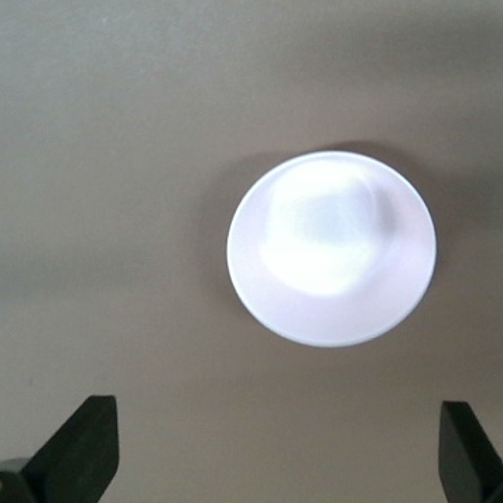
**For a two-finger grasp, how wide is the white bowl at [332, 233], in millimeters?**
121 mm

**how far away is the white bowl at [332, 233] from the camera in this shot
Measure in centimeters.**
34.5 cm

